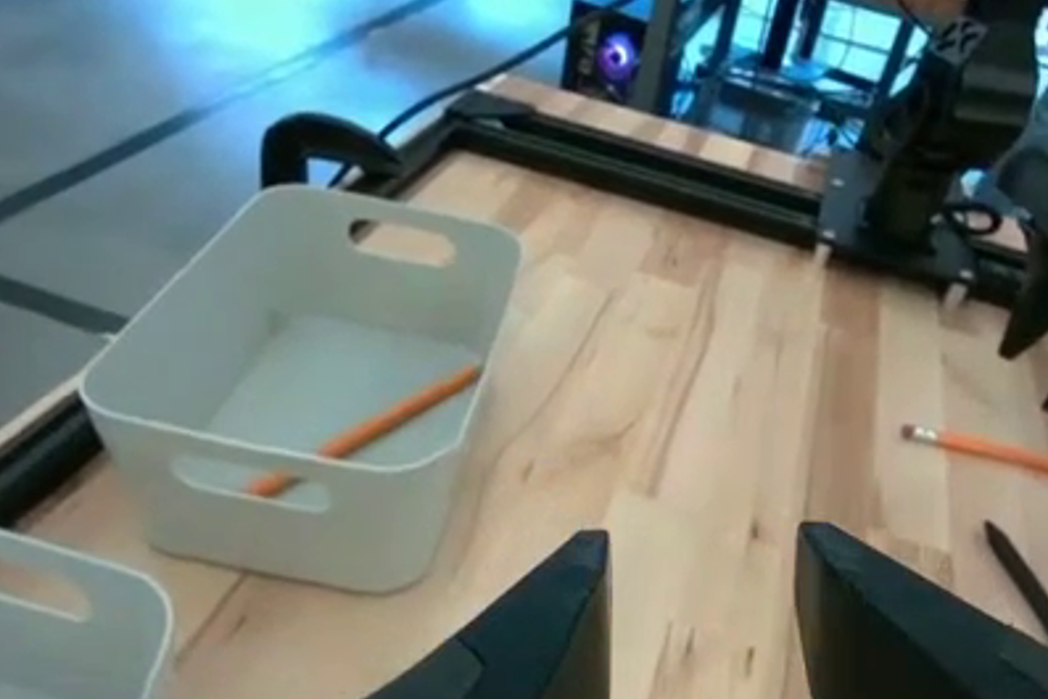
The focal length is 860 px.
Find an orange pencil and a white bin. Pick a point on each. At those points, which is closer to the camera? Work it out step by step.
Orange pencil: at (352, 441), depth ≈ 41.5 cm
White bin: at (299, 331), depth ≈ 47.9 cm
Depths: 41.5 < 47.9
Closer: orange pencil
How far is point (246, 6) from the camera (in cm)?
317.6
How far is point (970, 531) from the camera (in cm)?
45.8
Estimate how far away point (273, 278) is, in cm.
45.6
